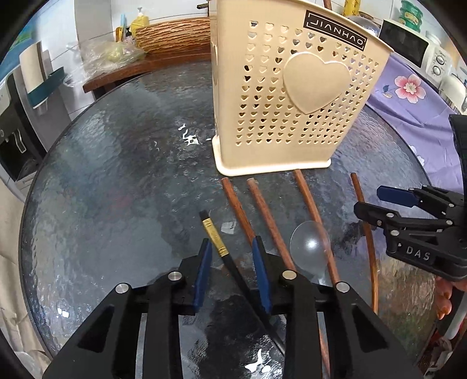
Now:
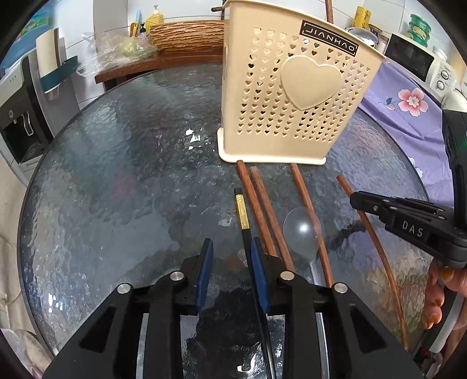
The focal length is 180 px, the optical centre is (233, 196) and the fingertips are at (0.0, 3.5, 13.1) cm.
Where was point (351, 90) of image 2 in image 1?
[359, 88]
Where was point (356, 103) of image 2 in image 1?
[364, 101]
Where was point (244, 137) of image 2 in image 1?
[243, 148]
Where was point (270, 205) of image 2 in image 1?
[274, 222]
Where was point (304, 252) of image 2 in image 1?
[312, 268]
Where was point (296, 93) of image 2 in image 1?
[301, 96]
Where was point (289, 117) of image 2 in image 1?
[293, 122]
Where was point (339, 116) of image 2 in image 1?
[346, 116]
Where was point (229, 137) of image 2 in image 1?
[227, 150]
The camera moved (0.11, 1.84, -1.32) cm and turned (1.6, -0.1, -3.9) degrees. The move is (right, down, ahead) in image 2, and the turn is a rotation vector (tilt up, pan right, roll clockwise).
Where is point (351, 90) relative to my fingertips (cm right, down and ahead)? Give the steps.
In image 1: (359, 88)
Lens distortion: too large to triangulate
Depth ≈ 11.4 cm
Right of the camera ≈ 10.6 cm
Down from the camera ≈ -9.6 cm
From the fingertips = (right, down, depth) - fingertips = (10.6, -9.6, 11.4) - (0.0, 3.5, 13.1) = (10.6, -13.1, -1.7) cm
Between the fingers? no
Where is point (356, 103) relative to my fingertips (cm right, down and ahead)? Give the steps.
In image 1: (364, 101)
Lens distortion: too large to triangulate
Depth ≈ 12.6 cm
Right of the camera ≈ 12.0 cm
Down from the camera ≈ -9.0 cm
From the fingertips = (right, down, depth) - fingertips = (12.0, -9.0, 12.6) - (0.0, 3.5, 13.1) = (12.0, -12.5, -0.5) cm
Between the fingers? no
